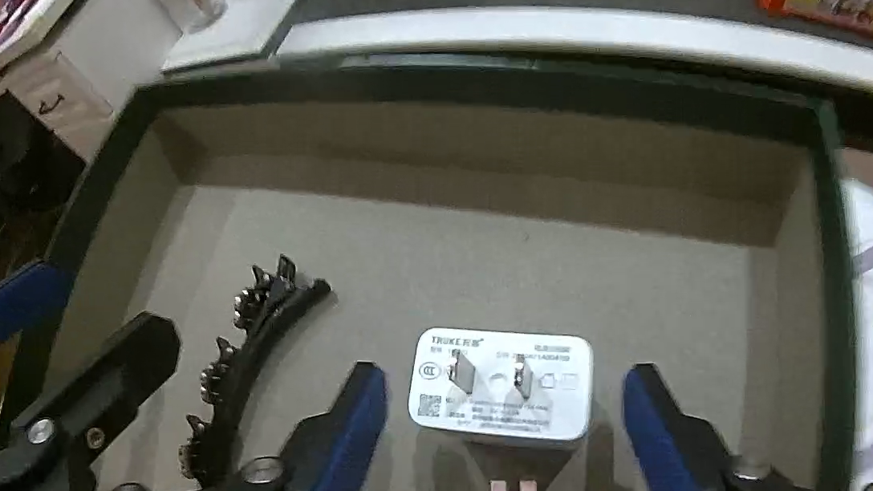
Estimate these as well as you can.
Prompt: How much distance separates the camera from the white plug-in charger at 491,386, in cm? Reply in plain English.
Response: From where the picture was taken, the white plug-in charger at 491,386 is about 10.5 centimetres away.

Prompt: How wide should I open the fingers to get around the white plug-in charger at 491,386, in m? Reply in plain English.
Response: The width of the white plug-in charger at 491,386 is 0.024 metres.

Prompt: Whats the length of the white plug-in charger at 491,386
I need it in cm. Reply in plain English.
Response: At full length, the white plug-in charger at 491,386 measures close to 4.0 centimetres.

